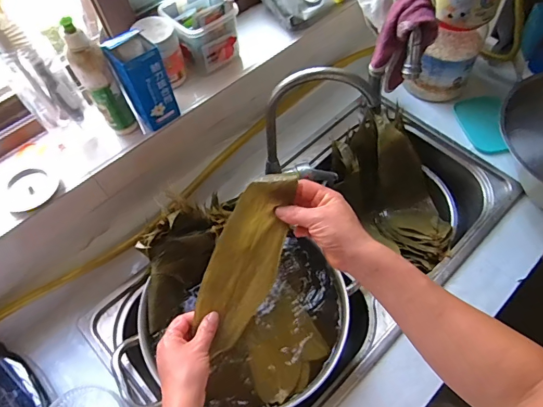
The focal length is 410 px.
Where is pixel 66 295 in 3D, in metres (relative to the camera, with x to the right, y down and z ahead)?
(-0.349, 0.161, 0.719)

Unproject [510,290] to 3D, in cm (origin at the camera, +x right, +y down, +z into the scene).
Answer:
(40.1, 14.5, 64.3)

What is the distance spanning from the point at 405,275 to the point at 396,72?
1.177ft

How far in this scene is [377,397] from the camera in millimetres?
577

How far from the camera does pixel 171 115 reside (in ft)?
2.174

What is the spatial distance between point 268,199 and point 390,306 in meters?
0.180

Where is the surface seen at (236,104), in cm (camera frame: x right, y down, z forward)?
(-7.0, -20.3, 86.4)

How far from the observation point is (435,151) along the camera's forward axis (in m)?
0.833

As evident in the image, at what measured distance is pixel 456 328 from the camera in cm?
37.0

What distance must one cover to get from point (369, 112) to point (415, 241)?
0.285 metres

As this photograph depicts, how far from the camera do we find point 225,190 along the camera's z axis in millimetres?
847

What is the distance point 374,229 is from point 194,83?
468 millimetres

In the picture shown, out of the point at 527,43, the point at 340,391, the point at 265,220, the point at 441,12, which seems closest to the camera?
the point at 265,220

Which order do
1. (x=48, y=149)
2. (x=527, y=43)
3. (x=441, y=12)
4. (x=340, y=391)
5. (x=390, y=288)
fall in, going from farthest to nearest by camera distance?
(x=527, y=43) → (x=441, y=12) → (x=48, y=149) → (x=340, y=391) → (x=390, y=288)

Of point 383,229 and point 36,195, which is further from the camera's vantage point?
point 383,229

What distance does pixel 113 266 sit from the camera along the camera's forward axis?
2.459 feet

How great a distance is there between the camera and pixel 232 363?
0.586 meters

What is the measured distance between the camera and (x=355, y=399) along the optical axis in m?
0.582

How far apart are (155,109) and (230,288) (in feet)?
0.993

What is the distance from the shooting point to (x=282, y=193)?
0.473 meters

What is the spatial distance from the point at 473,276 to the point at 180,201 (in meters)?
0.502

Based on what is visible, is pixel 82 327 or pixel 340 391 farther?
pixel 82 327

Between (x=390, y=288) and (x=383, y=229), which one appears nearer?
(x=390, y=288)
